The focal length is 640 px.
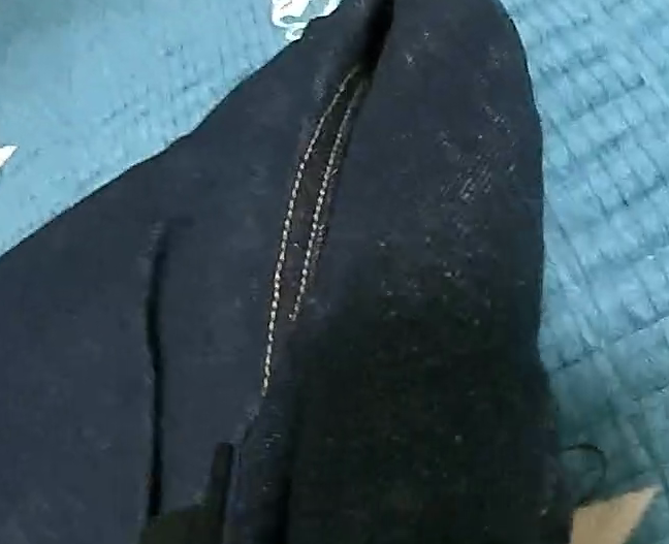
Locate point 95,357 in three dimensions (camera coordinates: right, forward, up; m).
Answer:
(-0.092, 0.233, -0.033)

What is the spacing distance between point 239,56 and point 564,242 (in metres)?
0.187

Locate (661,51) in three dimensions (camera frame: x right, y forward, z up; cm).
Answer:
(12.0, 20.0, 8.1)

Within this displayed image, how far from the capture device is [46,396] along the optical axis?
238 mm

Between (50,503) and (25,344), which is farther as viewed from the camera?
(25,344)

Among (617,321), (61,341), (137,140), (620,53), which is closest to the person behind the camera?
(617,321)

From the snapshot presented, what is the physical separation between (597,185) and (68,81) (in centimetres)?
32.0

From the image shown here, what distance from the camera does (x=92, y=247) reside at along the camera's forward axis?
0.258 m

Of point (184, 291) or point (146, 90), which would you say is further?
point (146, 90)

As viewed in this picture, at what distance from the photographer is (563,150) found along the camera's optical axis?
0.200m

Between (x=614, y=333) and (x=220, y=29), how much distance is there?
248 mm

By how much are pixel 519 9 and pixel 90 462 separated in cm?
24.2

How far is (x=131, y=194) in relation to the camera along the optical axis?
262mm

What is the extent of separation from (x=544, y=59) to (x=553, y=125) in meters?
0.032

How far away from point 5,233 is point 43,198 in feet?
0.106

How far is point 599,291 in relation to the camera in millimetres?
175

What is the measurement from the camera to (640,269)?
17.2cm

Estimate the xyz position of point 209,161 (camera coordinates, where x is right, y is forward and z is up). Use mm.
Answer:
(-50, 249, 44)

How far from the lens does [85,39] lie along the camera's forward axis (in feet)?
1.252

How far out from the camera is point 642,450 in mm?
152

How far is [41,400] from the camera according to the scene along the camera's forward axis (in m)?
0.239

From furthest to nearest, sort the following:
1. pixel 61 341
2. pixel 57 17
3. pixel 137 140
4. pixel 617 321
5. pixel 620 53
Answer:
pixel 57 17 → pixel 137 140 → pixel 61 341 → pixel 620 53 → pixel 617 321

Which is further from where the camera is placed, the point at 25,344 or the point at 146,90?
the point at 146,90
